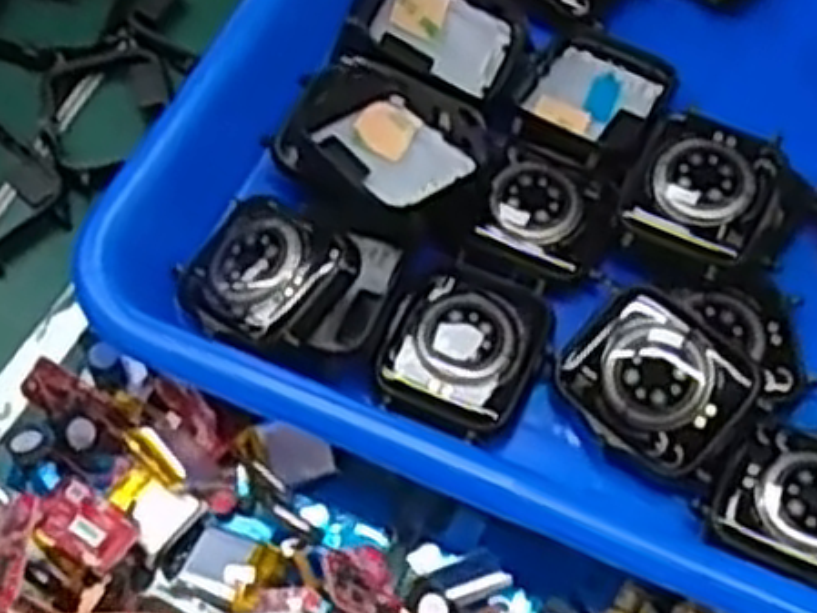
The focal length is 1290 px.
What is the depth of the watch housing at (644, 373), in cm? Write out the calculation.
Edges: (587, 327), (726, 448)
Real size ~ 4.3 cm
Size in pixels = sqrt((726 - 587)**2 + (448 - 327)**2) = 184 px
Distance = focal length * real size / size in pixels = 1290 * 4.3 / 184 = 30.1 cm
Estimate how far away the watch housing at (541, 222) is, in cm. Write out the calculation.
Edges: (480, 196), (605, 247)
Real size ~ 3.4 cm
Size in pixels = sqrt((605 - 480)**2 + (247 - 196)**2) = 135 px
Distance = focal length * real size / size in pixels = 1290 * 3.4 / 135 = 32.5 cm
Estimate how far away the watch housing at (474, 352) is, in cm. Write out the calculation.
Edges: (490, 274), (430, 424)
Real size ~ 3.9 cm
Size in pixels = sqrt((490 - 430)**2 + (424 - 274)**2) = 162 px
Distance = focal length * real size / size in pixels = 1290 * 3.9 / 162 = 31.1 cm
